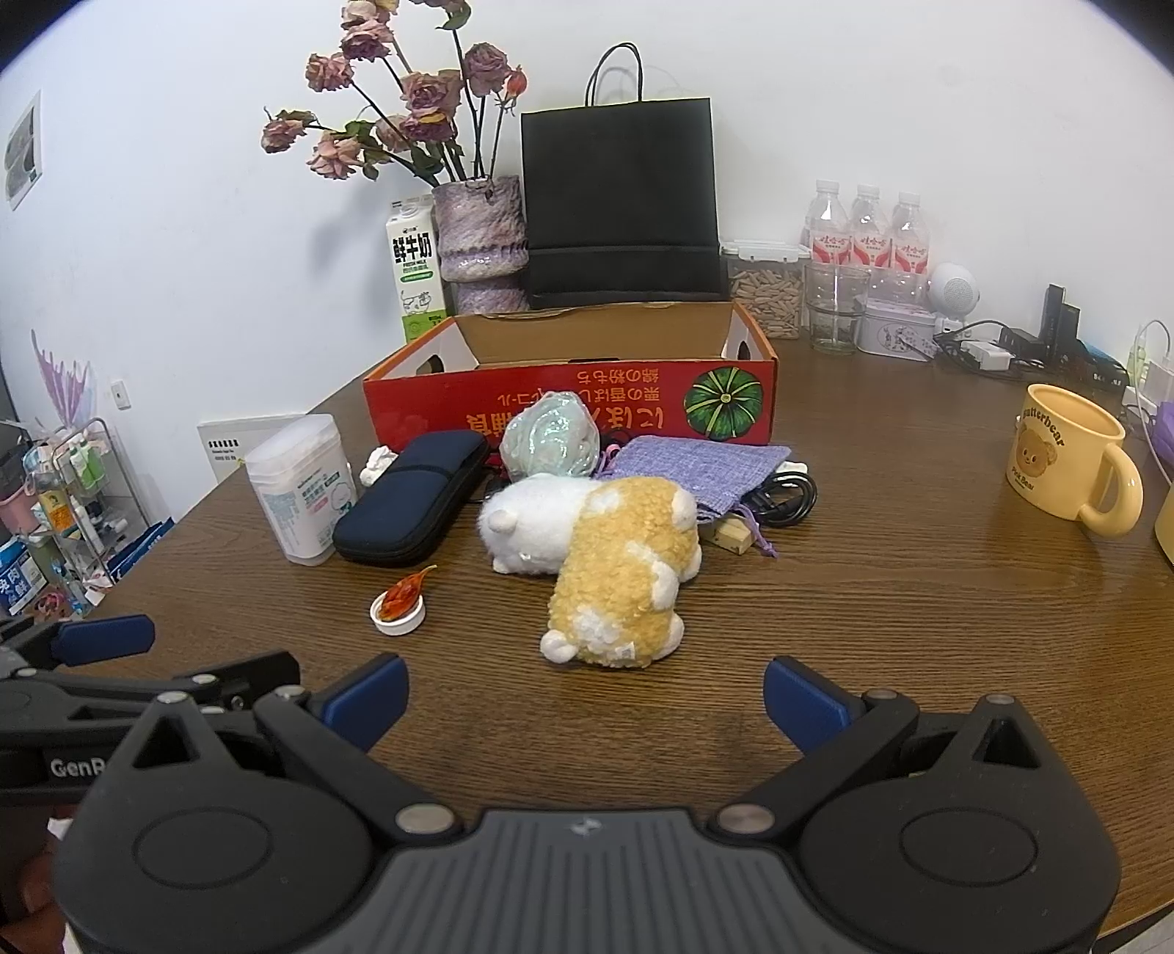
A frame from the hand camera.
Query: If you covered the left half of this photo with your hand, would most of the white lid located at column 312, row 432 still be visible?
Result: no
Query: If a laser dot intended for the plush toy located at column 633, row 538 fell on the white lid located at column 312, row 432, would the dot be off to the left or right of where it should be?
Result: left
